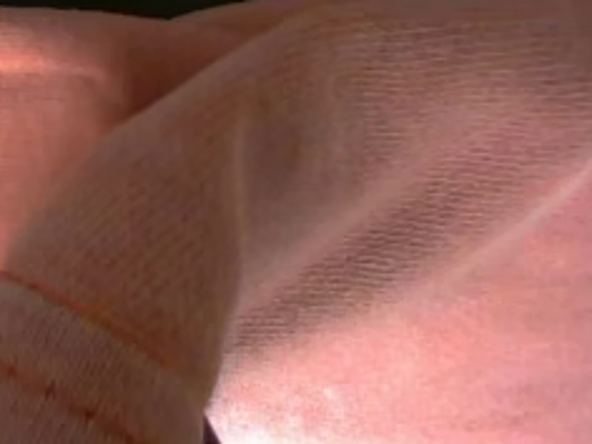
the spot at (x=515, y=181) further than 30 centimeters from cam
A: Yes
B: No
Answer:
B
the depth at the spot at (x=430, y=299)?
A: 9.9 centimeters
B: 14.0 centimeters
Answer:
B
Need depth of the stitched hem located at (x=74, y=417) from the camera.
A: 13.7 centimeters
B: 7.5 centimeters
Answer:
B
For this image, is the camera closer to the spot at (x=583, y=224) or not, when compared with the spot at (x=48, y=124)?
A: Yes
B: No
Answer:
B
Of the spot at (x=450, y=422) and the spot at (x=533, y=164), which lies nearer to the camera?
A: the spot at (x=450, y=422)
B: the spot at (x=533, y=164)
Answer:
B
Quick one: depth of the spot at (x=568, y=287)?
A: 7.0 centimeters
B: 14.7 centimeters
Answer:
B
